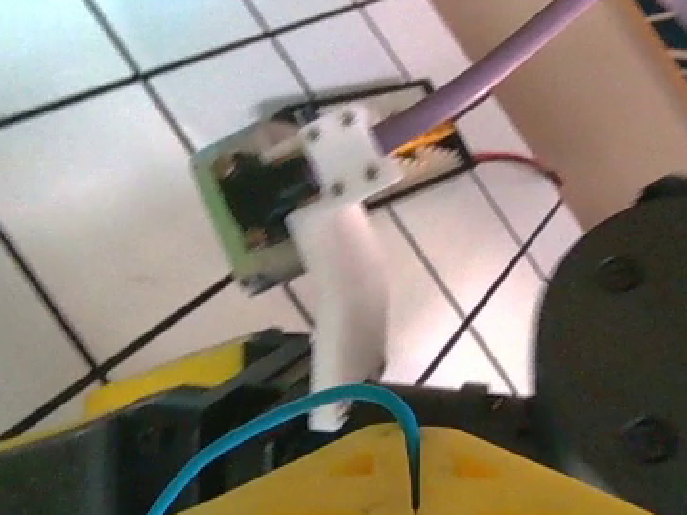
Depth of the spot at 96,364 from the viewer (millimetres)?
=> 287 mm.
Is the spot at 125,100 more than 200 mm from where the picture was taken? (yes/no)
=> Yes.
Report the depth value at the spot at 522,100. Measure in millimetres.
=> 633 mm.
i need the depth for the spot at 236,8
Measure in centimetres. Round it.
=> 42 cm.
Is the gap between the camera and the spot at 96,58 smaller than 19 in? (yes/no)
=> Yes.
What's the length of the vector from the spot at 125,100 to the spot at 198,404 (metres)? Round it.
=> 0.21 m.
